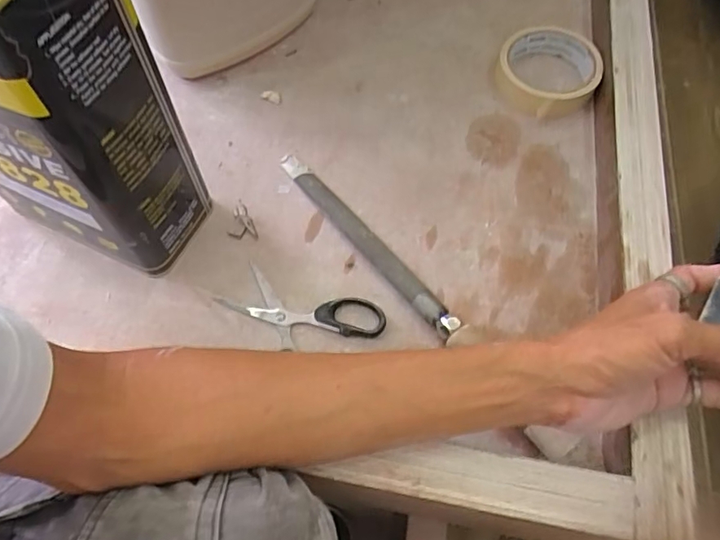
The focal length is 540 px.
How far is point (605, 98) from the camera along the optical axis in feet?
1.64

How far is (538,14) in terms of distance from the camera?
0.59 metres

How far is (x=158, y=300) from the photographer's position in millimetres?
422

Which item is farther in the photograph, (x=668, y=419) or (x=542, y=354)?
(x=668, y=419)

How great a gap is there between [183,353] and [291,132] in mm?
270

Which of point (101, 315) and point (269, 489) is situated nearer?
point (269, 489)

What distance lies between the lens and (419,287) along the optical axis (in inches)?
16.48

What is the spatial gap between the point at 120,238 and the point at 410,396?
23.6 centimetres

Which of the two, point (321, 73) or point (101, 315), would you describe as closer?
point (101, 315)

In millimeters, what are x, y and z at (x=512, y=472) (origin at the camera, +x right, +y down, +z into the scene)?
(92, 123, 332)

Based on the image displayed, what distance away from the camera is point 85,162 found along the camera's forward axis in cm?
30.4

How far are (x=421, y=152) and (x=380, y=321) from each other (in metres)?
0.17

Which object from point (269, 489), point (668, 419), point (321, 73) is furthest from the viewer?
point (321, 73)

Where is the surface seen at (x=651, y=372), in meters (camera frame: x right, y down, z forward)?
(0.153, 0.054, 0.291)

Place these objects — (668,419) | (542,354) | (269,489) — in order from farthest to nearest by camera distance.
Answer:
(668,419)
(542,354)
(269,489)

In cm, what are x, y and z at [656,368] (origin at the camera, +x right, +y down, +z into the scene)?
(15.5, 5.2, 28.9)

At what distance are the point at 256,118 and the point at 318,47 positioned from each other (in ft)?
0.36

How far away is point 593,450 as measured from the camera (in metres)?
0.38

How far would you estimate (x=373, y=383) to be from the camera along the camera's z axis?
0.30 metres

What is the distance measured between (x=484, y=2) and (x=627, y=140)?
241mm

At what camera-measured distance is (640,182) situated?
43.7cm

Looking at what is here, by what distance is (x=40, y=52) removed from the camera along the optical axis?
24.3 cm

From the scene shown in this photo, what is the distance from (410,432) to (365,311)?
12.9 cm
